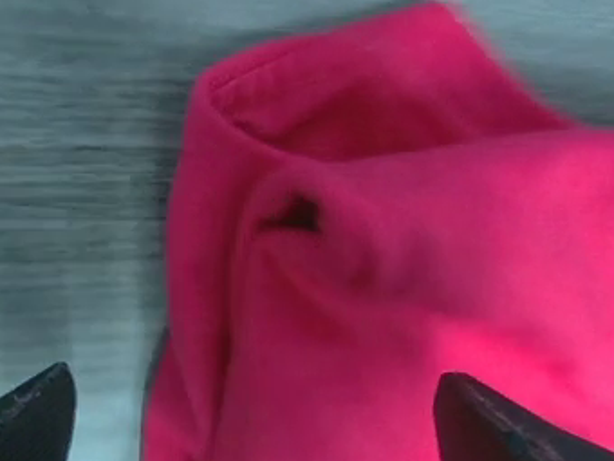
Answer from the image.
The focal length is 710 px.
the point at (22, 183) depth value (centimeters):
14.4
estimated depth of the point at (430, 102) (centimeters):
16.3
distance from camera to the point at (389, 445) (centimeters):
15.8
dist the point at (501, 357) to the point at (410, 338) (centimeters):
2.6
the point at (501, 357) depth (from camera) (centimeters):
16.6
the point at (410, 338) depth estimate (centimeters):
15.6
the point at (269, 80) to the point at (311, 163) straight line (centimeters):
2.1
